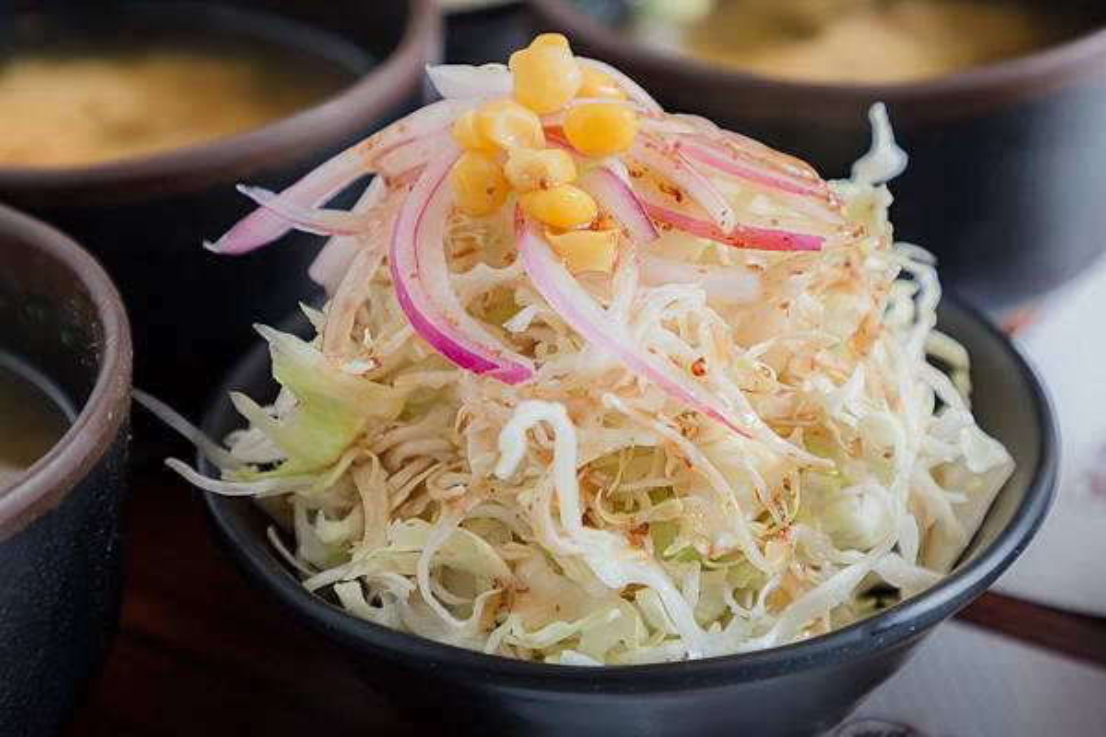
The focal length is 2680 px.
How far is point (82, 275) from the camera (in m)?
0.383
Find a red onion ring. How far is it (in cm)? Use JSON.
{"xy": [423, 273], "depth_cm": 36.9}
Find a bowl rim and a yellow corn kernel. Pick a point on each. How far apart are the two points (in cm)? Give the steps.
Bowl rim: at (692, 669), depth ≈ 34.9 cm
Yellow corn kernel: at (587, 249), depth ≈ 36.1 cm
Difference across the image ≈ 5.7 cm
Depth difference = 36.1 - 34.9 = 1.2 cm
Straight-line distance = √(difference across the image² + depth difference²) = √(5.7² + 1.2²) = 5.8 cm
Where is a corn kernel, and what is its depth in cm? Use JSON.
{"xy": [561, 207], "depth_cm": 35.8}
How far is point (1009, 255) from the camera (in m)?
0.481
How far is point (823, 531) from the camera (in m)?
0.374
